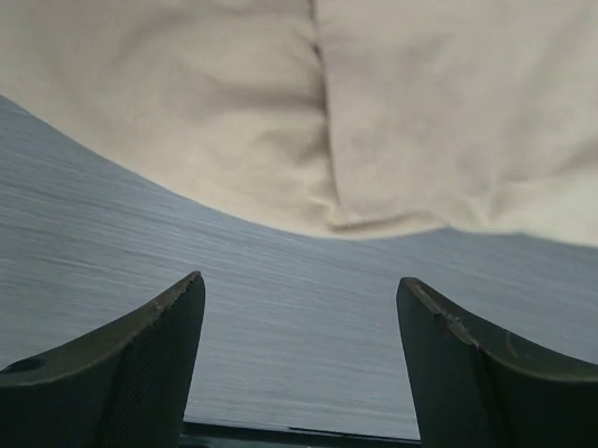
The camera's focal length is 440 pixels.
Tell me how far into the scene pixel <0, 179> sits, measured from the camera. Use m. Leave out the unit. 0.236
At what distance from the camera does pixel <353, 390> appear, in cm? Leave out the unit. 36.5
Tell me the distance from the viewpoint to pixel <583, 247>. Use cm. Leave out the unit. 33.9
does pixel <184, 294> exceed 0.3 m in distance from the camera no
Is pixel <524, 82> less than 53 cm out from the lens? yes
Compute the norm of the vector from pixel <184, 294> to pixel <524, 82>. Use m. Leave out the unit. 0.245
